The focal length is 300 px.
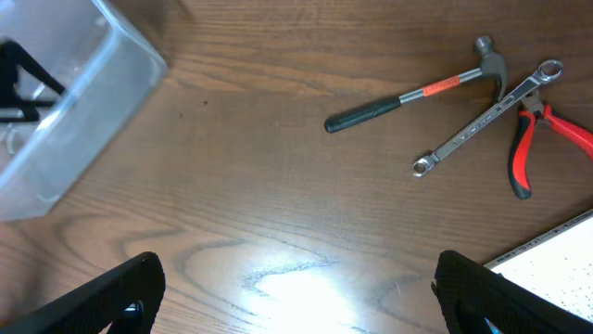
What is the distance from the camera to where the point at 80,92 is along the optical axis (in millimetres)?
330

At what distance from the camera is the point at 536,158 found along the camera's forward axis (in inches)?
11.02

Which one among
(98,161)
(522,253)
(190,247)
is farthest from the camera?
(98,161)

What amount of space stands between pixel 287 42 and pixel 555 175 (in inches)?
12.04

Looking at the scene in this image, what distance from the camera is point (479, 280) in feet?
0.240

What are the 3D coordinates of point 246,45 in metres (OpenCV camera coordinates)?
(-0.058, -0.149, 0.373)

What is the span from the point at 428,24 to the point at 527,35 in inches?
3.63

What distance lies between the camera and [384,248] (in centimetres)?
31.0

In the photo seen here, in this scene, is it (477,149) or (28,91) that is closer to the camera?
(477,149)

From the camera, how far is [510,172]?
28.2 cm

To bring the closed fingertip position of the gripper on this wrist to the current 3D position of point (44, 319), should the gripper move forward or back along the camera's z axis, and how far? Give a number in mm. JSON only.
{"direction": "back", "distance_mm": 39}

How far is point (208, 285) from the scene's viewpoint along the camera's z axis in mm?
360

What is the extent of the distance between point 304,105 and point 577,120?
0.261 meters

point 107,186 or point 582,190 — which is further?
point 107,186

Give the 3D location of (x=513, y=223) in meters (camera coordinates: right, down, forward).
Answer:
(0.207, 0.054, 0.281)

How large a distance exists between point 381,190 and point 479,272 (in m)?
0.244

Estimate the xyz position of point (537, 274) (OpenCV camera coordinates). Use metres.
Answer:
(0.210, 0.093, 0.256)

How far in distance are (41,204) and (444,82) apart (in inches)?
21.17

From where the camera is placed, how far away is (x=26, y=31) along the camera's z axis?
16.78 inches

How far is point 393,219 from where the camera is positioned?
31.0cm

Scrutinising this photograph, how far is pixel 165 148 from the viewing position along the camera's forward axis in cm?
39.3

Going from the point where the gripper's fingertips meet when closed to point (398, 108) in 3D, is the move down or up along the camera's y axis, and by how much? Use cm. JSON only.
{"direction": "up", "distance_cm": 9.6}

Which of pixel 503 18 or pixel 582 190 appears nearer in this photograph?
pixel 582 190

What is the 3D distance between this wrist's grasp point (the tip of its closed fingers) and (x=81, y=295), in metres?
0.055

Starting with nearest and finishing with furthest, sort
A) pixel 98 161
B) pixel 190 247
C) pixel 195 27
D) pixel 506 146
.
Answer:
pixel 506 146 → pixel 190 247 → pixel 195 27 → pixel 98 161

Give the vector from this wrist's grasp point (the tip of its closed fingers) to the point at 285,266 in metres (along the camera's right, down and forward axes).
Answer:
(-0.009, 0.078, 0.242)

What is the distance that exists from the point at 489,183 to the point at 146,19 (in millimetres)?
472
